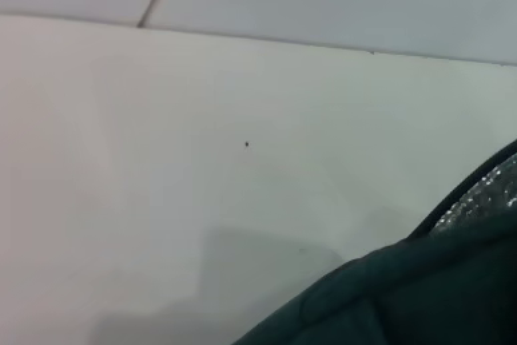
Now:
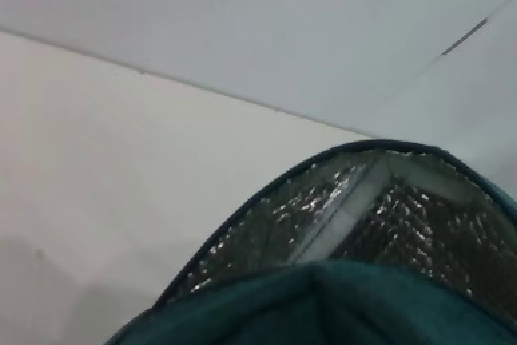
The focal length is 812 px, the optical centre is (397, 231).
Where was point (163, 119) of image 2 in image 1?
[395, 97]
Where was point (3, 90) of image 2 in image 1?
[255, 97]
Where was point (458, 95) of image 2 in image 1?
out of view
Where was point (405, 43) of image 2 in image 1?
out of view
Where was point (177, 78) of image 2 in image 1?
[404, 52]
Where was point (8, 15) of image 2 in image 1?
[252, 24]
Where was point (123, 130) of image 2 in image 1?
[361, 116]
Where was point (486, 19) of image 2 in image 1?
out of view
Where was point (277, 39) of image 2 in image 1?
out of view
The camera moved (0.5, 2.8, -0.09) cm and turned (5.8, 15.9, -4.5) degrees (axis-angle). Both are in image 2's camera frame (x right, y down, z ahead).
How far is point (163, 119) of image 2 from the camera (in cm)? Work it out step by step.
Match in image 1: (395, 97)
Lens distortion: small
With the camera's turn undone = (395, 97) rotated by (-5.8, -15.9, 4.5) degrees = (173, 168)
Parallax in y = 168 − 119 = 49 px
Pixels from centre = 168 − 231 = -63 px
Depth = (focal length × move down − pixels from centre × move ahead) ÷ parallax = (812 × 2.8 − (-63) × (-0.09)) ÷ 49 = (2273.6 − 5.67) ÷ 49 = 2267.93 ÷ 49 = 46.3 cm
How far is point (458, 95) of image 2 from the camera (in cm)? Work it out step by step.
Match in image 1: out of view, so can't triangulate
Estimated depth ≈ 72.3 cm
